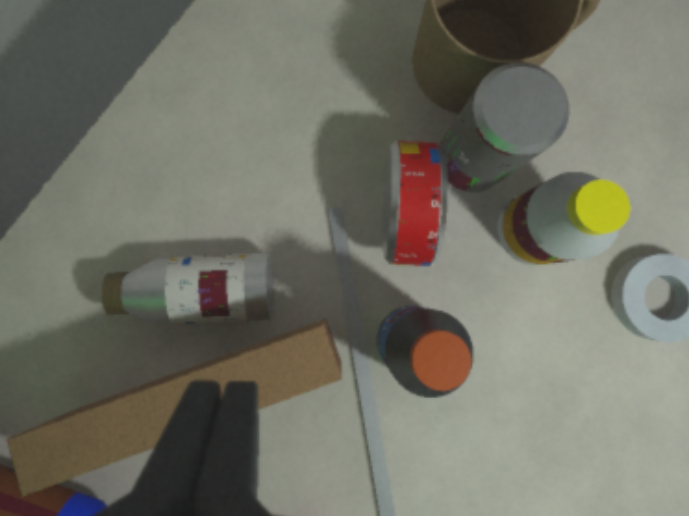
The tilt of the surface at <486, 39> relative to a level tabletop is 0 degrees.
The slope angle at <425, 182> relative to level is 11 degrees.
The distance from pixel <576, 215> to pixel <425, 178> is 91 mm.
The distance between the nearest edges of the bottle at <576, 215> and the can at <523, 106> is 16 mm.
